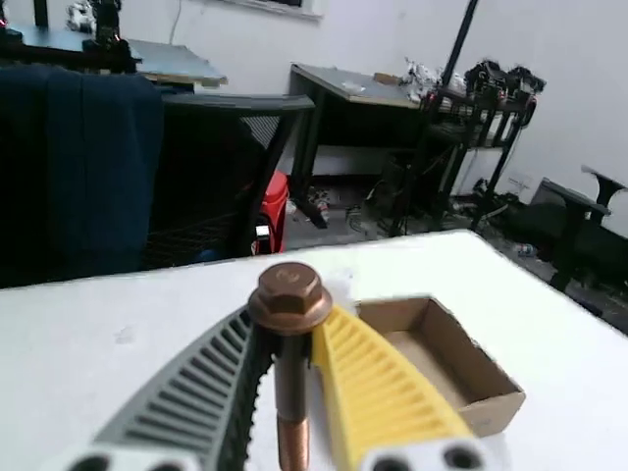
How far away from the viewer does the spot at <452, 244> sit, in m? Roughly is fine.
0.7 meters.

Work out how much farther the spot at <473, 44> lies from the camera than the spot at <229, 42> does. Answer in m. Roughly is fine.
0.6 meters.

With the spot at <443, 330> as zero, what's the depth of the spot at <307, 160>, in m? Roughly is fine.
1.6 meters.

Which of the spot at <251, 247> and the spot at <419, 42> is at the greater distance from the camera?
The spot at <419, 42>.

